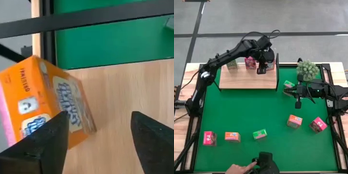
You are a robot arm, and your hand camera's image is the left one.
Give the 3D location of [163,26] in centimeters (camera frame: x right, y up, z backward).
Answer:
(11.2, 8.9, -27.5)

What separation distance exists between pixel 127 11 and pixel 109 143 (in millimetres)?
167

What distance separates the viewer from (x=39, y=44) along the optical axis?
0.970 ft

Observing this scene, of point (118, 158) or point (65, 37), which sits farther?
point (65, 37)

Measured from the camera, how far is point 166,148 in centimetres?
6.9

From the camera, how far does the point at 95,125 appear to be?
0.24m

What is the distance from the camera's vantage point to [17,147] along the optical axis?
0.210 feet

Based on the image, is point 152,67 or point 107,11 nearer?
point 107,11

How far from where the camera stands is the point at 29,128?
124 mm

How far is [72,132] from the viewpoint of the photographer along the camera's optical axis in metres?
0.15

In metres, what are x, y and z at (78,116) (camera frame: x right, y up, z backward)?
(-0.009, -0.027, -0.176)

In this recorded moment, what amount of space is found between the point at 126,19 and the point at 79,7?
0.22 meters

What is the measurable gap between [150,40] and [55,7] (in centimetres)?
16.6

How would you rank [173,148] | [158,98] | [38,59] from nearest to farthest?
[173,148], [38,59], [158,98]

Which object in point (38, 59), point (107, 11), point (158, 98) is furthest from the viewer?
point (158, 98)

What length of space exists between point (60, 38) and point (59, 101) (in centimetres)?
18.5

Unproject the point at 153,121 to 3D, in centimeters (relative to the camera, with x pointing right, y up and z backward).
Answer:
(3.2, -1.6, -9.0)

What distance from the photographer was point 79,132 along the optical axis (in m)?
0.16

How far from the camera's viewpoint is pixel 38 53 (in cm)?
29.9

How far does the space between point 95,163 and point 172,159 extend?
7.15 inches

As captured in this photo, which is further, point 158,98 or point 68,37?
point 68,37

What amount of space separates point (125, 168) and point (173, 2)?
0.19 m

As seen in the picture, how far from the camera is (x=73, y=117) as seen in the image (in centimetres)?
16.3
